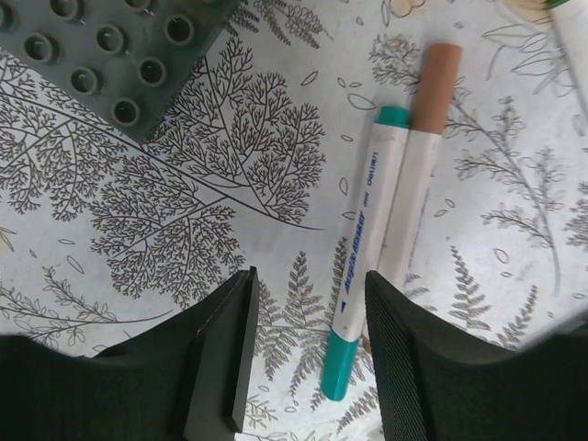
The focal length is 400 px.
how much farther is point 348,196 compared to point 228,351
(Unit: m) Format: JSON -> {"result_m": 0.060}
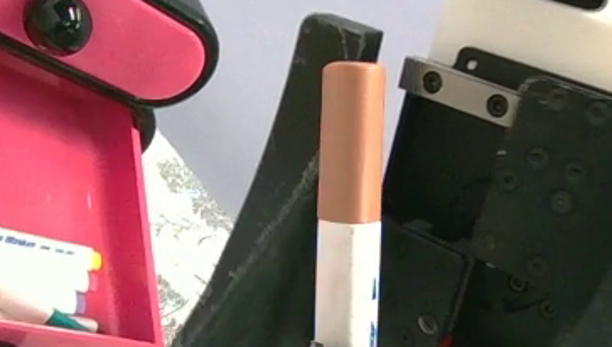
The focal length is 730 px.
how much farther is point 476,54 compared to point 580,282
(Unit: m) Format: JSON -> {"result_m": 0.026}
